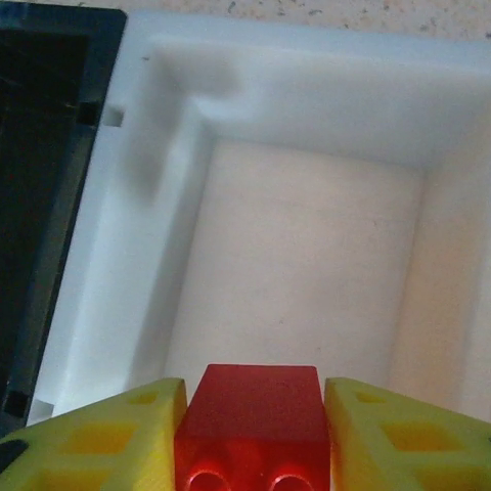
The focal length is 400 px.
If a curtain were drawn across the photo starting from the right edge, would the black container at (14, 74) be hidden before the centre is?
no
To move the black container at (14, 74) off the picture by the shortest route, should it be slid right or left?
left
